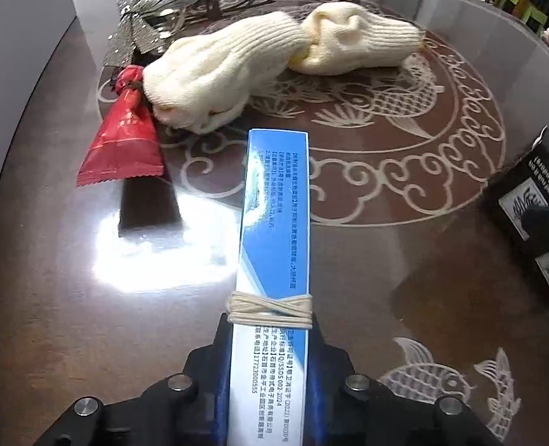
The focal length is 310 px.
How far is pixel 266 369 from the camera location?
0.088m

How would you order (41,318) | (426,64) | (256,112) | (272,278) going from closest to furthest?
(272,278), (41,318), (256,112), (426,64)

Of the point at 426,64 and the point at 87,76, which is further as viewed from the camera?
the point at 426,64

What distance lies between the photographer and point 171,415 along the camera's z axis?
62 millimetres

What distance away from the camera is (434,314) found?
0.149m

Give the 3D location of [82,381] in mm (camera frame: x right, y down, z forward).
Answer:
(-97, 79, 120)

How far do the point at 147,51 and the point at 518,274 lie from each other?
310mm

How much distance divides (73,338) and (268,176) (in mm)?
128

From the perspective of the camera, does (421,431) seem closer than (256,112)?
Yes

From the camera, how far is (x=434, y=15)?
34.2 cm

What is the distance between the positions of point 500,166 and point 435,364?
17.5 centimetres

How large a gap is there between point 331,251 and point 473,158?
0.151 meters

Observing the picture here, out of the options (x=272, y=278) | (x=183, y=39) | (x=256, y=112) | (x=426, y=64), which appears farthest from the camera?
(x=426, y=64)

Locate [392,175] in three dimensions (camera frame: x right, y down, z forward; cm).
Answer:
(7.6, -3.1, 18.8)

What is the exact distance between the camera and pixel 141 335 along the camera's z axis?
0.441 ft

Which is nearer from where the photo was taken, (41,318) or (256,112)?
(41,318)

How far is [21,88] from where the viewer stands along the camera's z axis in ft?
0.604

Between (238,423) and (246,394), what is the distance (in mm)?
10

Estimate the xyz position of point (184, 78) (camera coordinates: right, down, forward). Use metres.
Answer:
(-0.050, -0.083, 0.159)

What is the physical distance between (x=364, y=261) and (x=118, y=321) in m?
0.132

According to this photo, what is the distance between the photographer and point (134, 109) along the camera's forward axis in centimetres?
15.3

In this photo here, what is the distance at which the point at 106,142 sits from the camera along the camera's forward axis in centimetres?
14.0

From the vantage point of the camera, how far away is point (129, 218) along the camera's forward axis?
0.162 metres
